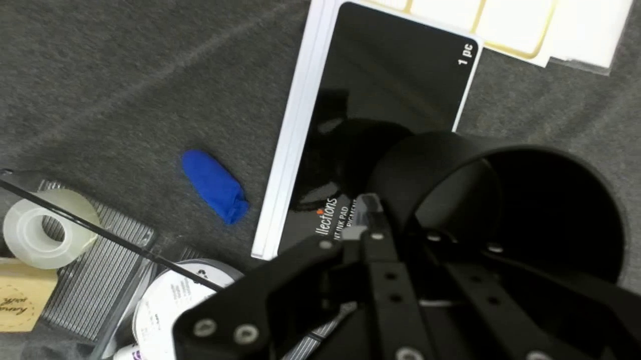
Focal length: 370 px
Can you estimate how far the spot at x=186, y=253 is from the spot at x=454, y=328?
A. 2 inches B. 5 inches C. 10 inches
C
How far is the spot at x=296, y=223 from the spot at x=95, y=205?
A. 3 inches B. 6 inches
B
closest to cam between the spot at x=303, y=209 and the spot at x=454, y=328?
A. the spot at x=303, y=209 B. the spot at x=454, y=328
B
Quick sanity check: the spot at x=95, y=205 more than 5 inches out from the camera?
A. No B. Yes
B
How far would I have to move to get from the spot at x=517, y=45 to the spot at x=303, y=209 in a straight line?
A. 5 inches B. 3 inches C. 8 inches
C
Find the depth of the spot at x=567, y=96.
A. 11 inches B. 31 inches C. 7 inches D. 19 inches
A
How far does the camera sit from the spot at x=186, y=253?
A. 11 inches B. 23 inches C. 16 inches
A
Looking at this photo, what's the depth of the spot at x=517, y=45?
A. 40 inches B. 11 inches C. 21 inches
B
